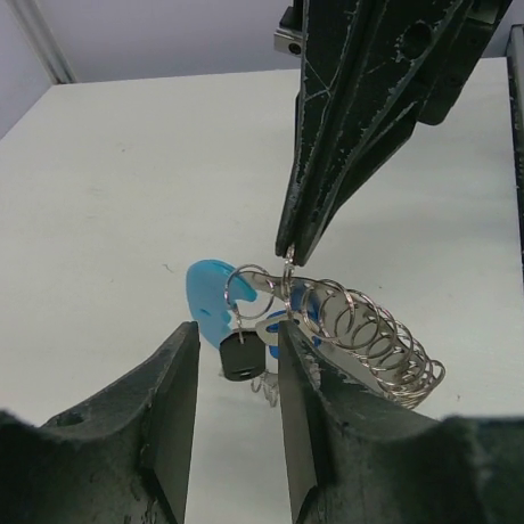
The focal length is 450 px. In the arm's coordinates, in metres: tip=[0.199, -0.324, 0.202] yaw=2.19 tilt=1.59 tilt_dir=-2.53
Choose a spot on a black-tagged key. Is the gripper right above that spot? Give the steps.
Black-tagged key: at (240, 355)
Going straight down, the gripper lands at: (311, 485)
Error right in the image: about -0.009 m
Error up in the image: about 0.014 m
Image right, in the arm's axes = (cos(yaw), sin(yaw)) = (cos(2.19), sin(2.19)) = (-0.580, 0.814)
Image up, in the arm's axes = (-sin(yaw), cos(yaw)) = (-0.814, -0.580)
Move = error right * image right + error up * image up = -0.009 * (-0.580, 0.814) + 0.014 * (-0.814, -0.580) = (-0.006, -0.015) m
Target = tip + move = (0.199, -0.324) + (-0.006, -0.015) = (0.193, -0.339) m
Length of the move = sqrt((-0.006)^2 + (-0.015)^2) = 0.016 m
Lined up (within 0.02 m)? 0.016 < 0.02, so yes
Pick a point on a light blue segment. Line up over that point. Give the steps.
Light blue segment: at (207, 294)
Going straight down, the gripper lands at: (311, 485)
Error right in the image: about -0.021 m
Error up in the image: about 0.042 m
Image right, in the arm's axes = (cos(yaw), sin(yaw)) = (cos(2.19), sin(2.19)) = (-0.580, 0.814)
Image up, in the arm's axes = (-sin(yaw), cos(yaw)) = (-0.814, -0.580)
Move = error right * image right + error up * image up = -0.021 * (-0.580, 0.814) + 0.042 * (-0.814, -0.580) = (-0.022, -0.041) m
Target = tip + move = (0.199, -0.324) + (-0.022, -0.041) = (0.177, -0.365) m
Length of the move = sqrt((-0.022)^2 + (-0.041)^2) = 0.047 m
Lined up already (within 0.02 m)? 0.047 >= 0.02, so no
